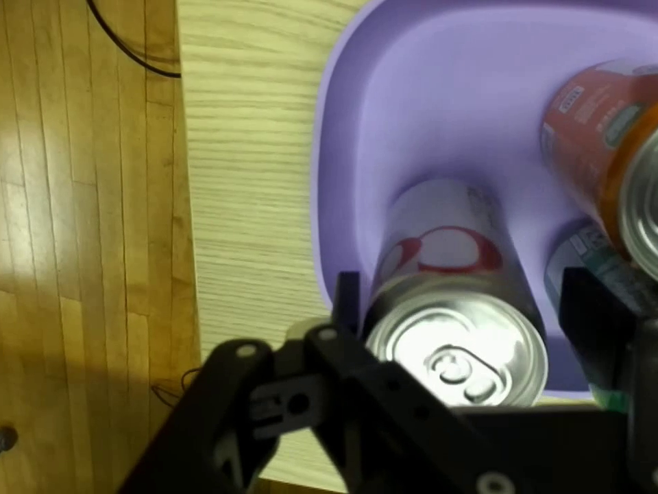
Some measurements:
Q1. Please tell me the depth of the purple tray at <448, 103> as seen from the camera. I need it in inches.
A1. About 8.6 in

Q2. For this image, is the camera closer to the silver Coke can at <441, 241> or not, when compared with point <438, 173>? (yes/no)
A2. Yes

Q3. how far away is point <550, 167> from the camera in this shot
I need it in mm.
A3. About 205 mm

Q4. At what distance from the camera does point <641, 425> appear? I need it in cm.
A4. About 7.5 cm

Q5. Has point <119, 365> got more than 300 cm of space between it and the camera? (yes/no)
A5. No

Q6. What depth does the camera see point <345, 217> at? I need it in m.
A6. About 0.245 m

